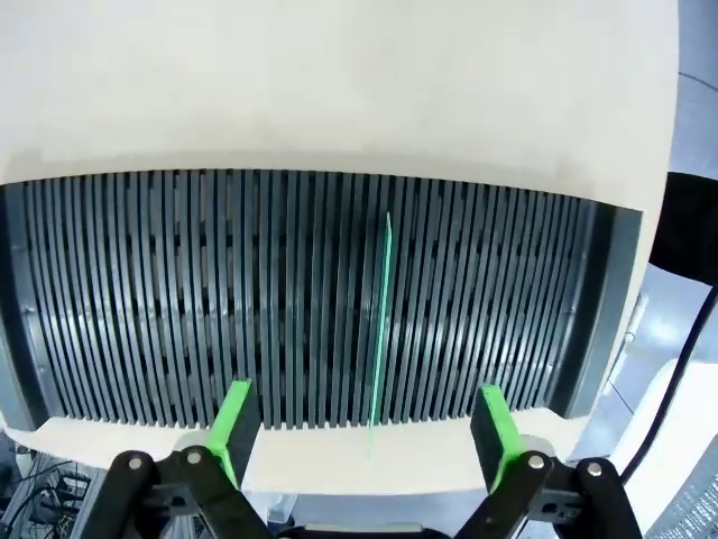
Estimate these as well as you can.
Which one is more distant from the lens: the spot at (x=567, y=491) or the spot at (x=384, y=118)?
the spot at (x=384, y=118)
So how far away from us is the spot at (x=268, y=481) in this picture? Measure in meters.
0.311 m
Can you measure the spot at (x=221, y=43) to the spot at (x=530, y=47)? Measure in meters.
0.213 m
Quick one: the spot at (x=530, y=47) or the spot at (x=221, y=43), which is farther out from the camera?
the spot at (x=530, y=47)
